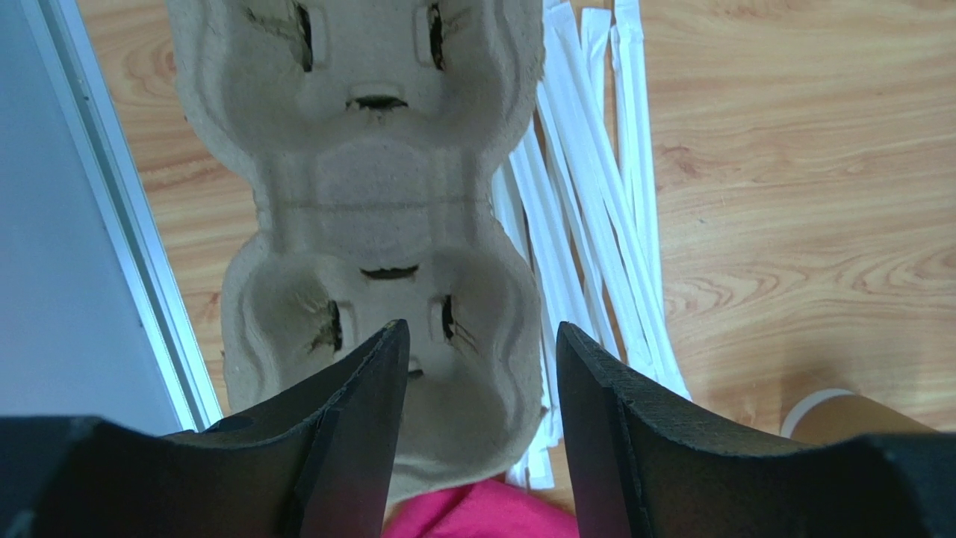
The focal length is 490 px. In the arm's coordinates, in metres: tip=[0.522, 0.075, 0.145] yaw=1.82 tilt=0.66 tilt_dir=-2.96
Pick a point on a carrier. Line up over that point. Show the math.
Carrier: pixel (370, 190)
Spot straight below the gripper: (480, 315)
Gap right in the picture ≈ -0.035 m
Gap up in the picture ≈ 0.043 m
Picture right, in the arm's axes = (cos(yaw), sin(yaw)) = (cos(1.82), sin(1.82)) = (-0.247, 0.969)
Picture up, in the arm's axes = (-sin(yaw), cos(yaw)) = (-0.969, -0.247)
Move = gap right × picture right + gap up × picture up = -0.035 × (-0.247, 0.969) + 0.043 × (-0.969, -0.247) = (-0.033, -0.045) m
Goal = tip + move = (0.522, 0.075) + (-0.033, -0.045) = (0.489, 0.030) m
Distance to move = √((-0.033)² + (-0.045)²) = 0.056 m
Lined up to begin with (within 0.02 m)? 0.056 ≥ 0.02, so no
